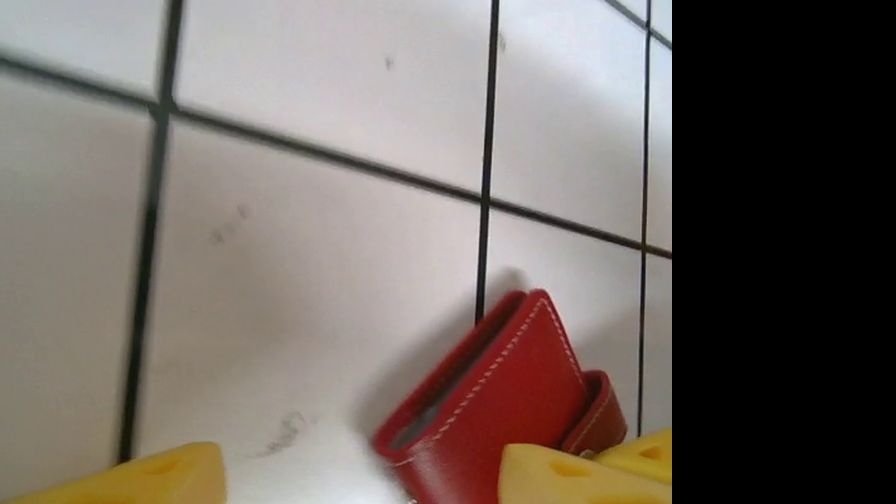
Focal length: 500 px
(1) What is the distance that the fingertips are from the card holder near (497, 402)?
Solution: around 0.058 metres
